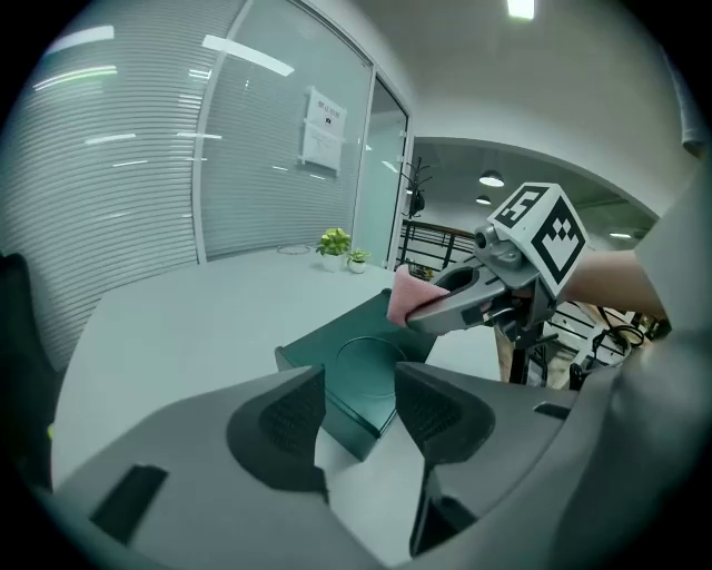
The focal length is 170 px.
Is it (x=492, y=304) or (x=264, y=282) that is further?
(x=264, y=282)

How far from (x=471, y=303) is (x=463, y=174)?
401.9 centimetres

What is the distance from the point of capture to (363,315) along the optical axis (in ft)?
0.856

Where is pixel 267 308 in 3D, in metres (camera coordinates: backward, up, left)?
(-0.354, -0.056, 0.202)

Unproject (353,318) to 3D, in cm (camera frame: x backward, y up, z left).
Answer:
(-25.0, -5.2, 0.5)

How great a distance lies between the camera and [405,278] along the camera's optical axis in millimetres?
159

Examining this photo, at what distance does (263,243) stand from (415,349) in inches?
34.23

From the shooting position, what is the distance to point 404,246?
2.282 m

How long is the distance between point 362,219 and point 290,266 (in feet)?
3.752

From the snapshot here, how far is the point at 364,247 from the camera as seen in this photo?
5.843 feet

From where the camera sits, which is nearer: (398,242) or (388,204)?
(388,204)

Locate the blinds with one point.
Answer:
(100, 179)

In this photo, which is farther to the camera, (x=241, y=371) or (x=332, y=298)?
(x=332, y=298)

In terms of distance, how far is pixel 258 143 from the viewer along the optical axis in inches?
22.45

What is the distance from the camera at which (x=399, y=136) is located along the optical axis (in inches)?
61.83

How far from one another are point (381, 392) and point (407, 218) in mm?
2224

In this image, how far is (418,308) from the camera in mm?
170

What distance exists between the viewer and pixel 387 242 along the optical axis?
216.6cm
